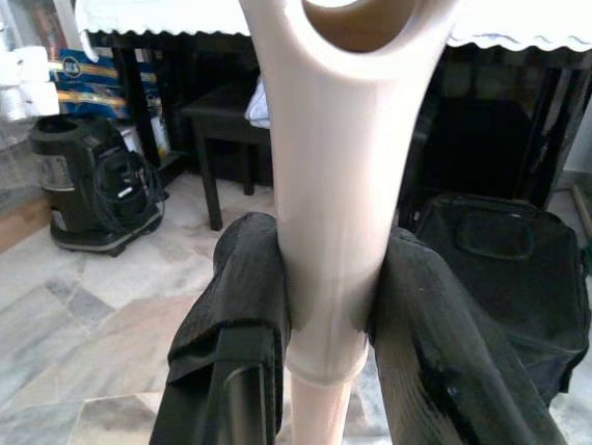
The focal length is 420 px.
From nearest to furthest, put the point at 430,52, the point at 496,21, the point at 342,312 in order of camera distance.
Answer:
the point at 430,52, the point at 342,312, the point at 496,21

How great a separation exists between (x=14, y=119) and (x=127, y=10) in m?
0.471

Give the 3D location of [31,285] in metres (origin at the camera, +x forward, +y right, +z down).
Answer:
(1.191, -0.756, 0.180)

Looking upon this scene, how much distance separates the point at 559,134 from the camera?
1026 mm

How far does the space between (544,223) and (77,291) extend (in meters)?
1.240

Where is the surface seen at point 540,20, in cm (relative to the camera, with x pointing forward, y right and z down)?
(82.2, 49.1, -40.6)

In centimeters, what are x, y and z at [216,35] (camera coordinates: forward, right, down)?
(107.2, -20.6, -48.5)

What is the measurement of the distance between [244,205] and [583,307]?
41.26 inches

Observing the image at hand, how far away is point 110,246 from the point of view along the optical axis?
124.3 cm

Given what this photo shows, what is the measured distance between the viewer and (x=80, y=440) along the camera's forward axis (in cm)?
83.4

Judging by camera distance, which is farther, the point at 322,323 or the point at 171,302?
the point at 171,302

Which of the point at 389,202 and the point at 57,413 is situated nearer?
the point at 389,202

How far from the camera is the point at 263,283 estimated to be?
0.072m

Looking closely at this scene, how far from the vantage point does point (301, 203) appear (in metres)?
0.071

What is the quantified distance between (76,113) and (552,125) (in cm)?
133.7

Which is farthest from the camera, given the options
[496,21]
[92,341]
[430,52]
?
[92,341]

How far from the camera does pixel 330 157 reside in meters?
0.062

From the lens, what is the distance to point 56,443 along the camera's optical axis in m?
0.832

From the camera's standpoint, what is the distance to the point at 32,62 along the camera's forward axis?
113.8cm

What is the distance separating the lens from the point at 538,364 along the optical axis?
759 millimetres

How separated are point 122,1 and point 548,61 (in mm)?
1069

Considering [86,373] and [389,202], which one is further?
[86,373]

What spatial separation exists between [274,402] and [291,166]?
37 mm
